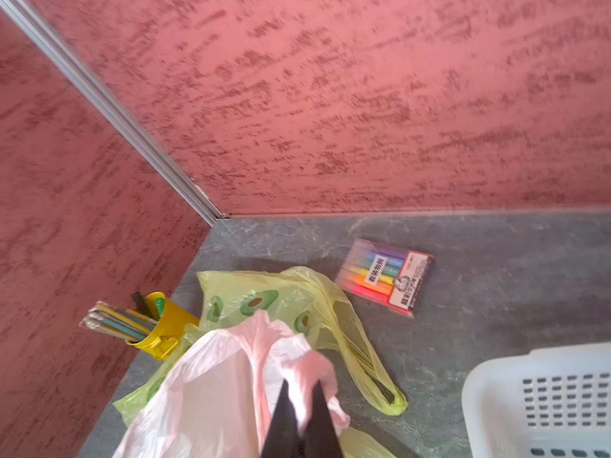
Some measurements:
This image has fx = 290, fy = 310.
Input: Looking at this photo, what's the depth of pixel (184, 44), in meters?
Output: 0.442 m.
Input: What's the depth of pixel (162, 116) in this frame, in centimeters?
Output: 60.3 cm.
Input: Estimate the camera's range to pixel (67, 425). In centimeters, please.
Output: 56.8 cm.
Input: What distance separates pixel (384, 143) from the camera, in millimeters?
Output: 457 mm.
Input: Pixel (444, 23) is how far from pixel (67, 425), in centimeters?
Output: 88.6 cm.
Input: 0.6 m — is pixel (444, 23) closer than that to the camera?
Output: Yes.
